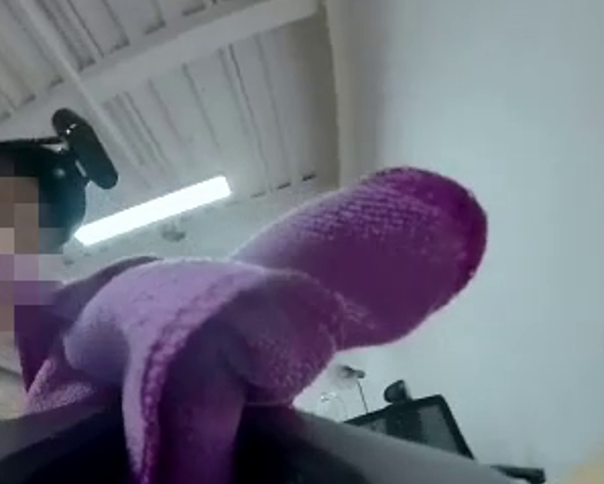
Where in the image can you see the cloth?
(234, 326)

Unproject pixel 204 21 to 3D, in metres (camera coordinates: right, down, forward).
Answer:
(-0.408, -1.132, 1.330)

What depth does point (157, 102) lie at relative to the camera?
177.0 centimetres

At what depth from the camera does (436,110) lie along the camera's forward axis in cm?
125.9

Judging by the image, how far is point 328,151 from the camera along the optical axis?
8.558ft

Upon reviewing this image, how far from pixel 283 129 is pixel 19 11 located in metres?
1.932

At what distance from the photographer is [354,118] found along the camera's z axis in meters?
1.977

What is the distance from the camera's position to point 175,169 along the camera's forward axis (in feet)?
7.446

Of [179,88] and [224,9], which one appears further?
[179,88]

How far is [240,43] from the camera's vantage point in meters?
1.699

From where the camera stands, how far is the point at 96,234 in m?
1.753

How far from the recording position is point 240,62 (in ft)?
5.883

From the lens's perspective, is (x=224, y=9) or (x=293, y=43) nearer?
(x=224, y=9)

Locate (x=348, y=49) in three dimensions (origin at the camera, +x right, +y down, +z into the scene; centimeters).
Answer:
(30.5, -100.6, 158.1)

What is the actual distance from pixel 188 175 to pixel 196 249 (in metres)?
0.698

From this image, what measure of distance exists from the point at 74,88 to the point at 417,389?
3042 millimetres

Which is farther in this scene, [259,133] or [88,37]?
[259,133]

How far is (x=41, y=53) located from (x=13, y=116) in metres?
0.473
